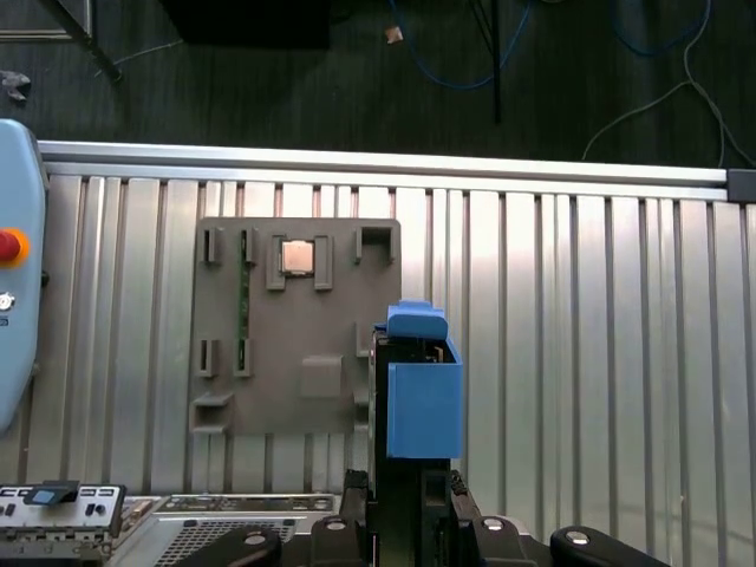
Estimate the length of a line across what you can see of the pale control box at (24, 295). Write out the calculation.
Actual size ≈ 24.9 cm
Edge pixels: (24, 125), (24, 391)
Size in the image = 391 − 125 = 266 px
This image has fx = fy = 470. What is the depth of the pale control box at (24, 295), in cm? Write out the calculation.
Distance = focal length × actual size / size in the image = 470 × 24.9 / 266 = 44.0 cm
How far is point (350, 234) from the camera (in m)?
0.48
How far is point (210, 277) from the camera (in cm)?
46.7
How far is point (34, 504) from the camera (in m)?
0.33
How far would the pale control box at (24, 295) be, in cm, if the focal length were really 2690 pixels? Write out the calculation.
Distance = focal length × actual size / size in the image = 2690 × 24.9 / 266 = 251.8 cm
